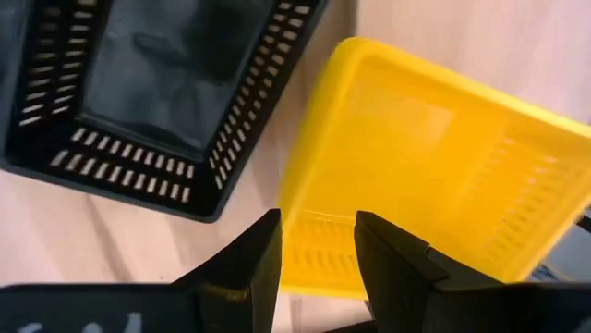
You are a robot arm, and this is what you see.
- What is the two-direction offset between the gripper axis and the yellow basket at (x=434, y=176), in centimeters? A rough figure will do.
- right: 12 centimeters and down: 5 centimeters
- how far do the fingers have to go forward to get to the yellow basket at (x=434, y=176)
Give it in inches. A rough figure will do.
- 6 inches
